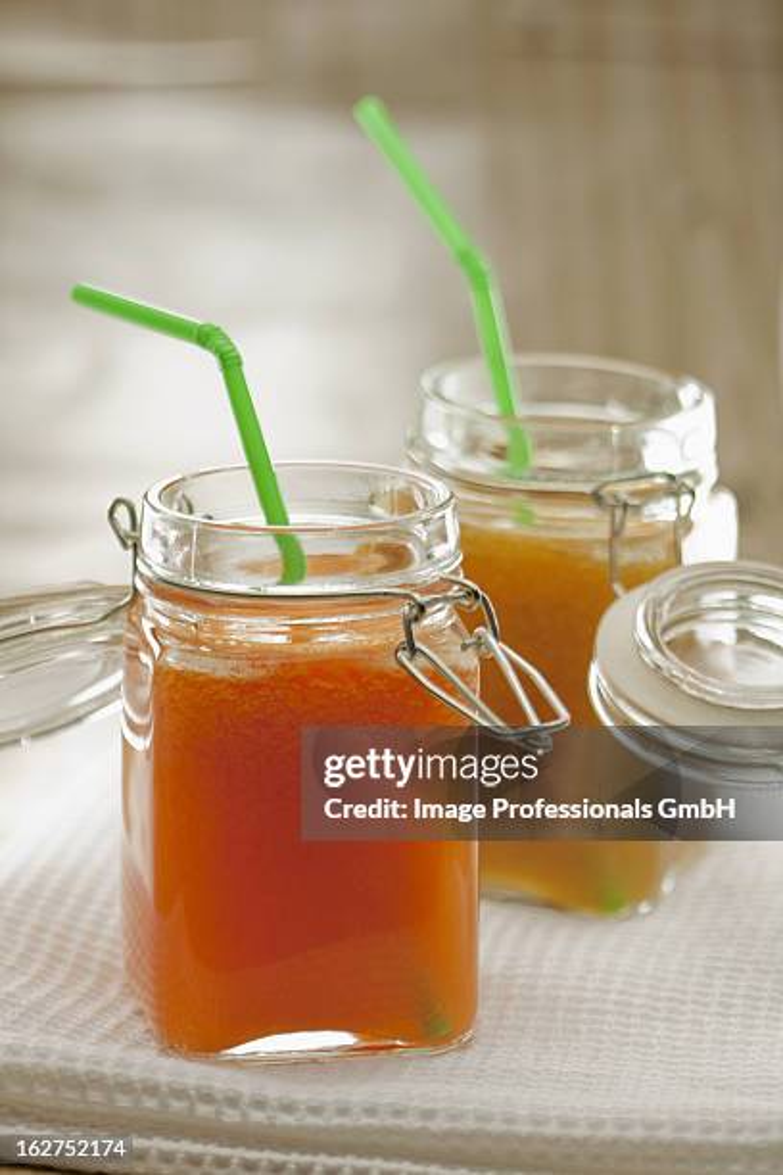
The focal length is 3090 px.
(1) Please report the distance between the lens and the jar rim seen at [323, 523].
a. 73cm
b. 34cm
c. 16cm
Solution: a
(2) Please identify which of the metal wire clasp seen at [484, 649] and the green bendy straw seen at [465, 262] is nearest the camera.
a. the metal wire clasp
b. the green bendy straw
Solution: a
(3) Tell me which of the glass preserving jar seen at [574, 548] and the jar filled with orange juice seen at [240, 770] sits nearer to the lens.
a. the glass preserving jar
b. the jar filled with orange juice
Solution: b
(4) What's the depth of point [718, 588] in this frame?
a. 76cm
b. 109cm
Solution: a
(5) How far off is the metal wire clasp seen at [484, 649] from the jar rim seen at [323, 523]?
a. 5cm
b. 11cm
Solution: a
